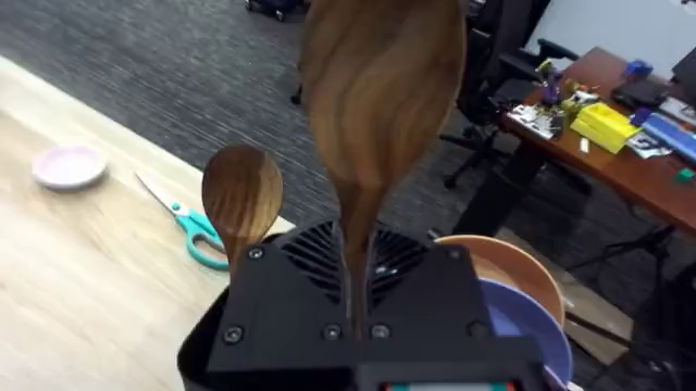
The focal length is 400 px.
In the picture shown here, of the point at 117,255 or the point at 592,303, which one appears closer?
the point at 117,255

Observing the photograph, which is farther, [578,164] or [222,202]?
[578,164]

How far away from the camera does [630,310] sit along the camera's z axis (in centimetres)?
195.5

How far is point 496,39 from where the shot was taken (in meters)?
1.92

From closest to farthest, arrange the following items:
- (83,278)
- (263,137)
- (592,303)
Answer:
(83,278) < (592,303) < (263,137)

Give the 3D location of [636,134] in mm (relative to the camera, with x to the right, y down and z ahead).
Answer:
(986, -194, 1380)

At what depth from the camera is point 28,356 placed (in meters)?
0.37

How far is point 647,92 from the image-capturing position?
1738mm

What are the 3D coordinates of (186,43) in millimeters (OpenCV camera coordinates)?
(-1153, -1014, 2759)

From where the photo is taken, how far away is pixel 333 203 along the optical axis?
6.476 feet

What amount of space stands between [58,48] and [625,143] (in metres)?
2.90

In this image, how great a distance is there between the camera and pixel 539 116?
1.32m

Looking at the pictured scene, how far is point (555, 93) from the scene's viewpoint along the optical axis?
1.30 metres

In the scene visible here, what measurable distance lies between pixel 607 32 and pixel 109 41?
327.2 cm

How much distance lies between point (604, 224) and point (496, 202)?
1.44 m

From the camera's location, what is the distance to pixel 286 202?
1885 millimetres

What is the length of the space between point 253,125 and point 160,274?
6.228 feet

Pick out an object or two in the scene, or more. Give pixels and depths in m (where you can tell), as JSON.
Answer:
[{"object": "purple plate", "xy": [527, 320], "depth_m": 0.399}, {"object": "orange-brown plate", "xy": [510, 259], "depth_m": 0.471}, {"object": "wooden spoon", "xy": [380, 98]}]
